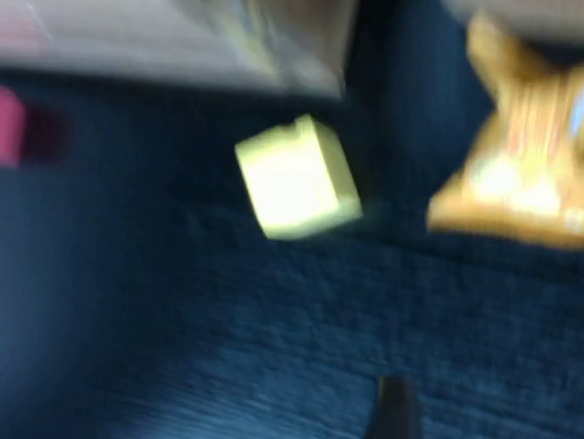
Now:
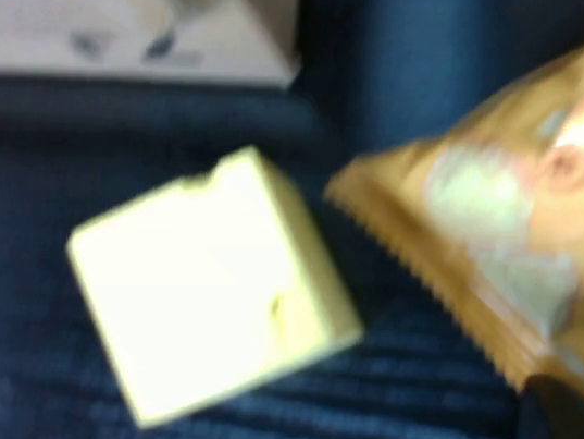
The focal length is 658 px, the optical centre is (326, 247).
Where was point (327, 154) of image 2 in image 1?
[352, 118]
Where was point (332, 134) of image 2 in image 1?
[355, 109]
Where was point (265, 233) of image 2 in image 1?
[315, 158]
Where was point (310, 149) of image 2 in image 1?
[344, 116]
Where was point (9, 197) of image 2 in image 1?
[199, 131]
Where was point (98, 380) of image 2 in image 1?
[239, 222]
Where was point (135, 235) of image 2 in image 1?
[261, 156]
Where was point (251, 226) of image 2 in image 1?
[309, 154]
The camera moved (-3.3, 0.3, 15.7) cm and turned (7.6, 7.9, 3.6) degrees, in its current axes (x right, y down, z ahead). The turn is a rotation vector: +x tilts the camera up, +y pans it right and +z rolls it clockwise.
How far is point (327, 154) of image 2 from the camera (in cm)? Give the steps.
In image 1: (352, 118)
Lens distortion: small
Without the rotation = (352, 118) rotated by (-7.6, -7.9, -3.6) degrees = (256, 208)
Disparity in x = 256 - 327 = -71 px
Pixels from centre = 256 - 326 = -70 px
Depth = (focal length * move right - pixels from centre * move ahead) / disparity = (658 * (-3.3) - (-70) * 15.7) / (-71) = (-2171.4 - (-1099)) / (-71) = -1072.4 / (-71) = 15.1 cm
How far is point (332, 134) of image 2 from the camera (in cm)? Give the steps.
In image 1: (355, 109)
Lens distortion: small
Without the rotation = (355, 109) rotated by (-7.6, -7.9, -3.6) degrees = (258, 199)
Disparity in x = 258 - 332 = -74 px
Pixels from centre = 258 - 326 = -68 px
Depth = (focal length * move right - pixels from centre * move ahead) / disparity = (658 * (-3.3) - (-68) * 15.7) / (-74) = (-2171.4 - (-1067.6)) / (-74) = -1103.8 / (-74) = 14.9 cm
